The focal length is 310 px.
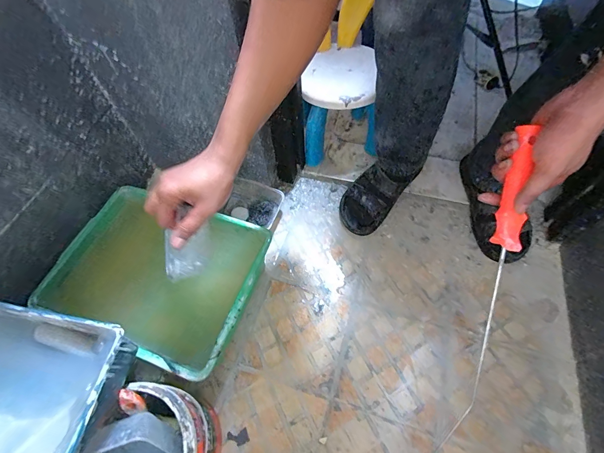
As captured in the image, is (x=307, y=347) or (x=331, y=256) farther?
(x=331, y=256)

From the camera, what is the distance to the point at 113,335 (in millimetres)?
407

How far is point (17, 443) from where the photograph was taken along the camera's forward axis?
378 millimetres

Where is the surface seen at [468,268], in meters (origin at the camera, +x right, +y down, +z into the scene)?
(0.397, 0.099, 0.742)

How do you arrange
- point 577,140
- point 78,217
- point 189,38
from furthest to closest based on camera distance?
point 78,217 → point 189,38 → point 577,140

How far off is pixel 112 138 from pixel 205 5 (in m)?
0.423

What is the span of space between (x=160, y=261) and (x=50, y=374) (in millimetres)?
321

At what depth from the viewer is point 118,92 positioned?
0.670 meters

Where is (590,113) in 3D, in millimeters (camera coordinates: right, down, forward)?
(309, -122, 334)

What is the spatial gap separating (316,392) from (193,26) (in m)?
0.680

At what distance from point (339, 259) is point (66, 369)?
0.536 m

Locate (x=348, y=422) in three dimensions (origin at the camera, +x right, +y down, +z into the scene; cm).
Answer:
(8.7, 36.7, 58.4)

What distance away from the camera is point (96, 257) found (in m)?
0.667

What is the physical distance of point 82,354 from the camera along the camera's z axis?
0.422 metres

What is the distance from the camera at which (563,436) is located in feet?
1.811

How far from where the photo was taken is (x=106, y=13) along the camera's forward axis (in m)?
0.509

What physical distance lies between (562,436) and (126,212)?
968 mm

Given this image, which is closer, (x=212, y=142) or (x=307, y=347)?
(x=212, y=142)

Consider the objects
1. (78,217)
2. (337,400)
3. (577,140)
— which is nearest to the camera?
(577,140)

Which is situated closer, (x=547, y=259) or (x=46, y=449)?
(x=46, y=449)

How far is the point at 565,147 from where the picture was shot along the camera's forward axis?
13.82 inches

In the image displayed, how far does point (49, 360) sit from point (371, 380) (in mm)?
533

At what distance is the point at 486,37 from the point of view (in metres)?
0.908
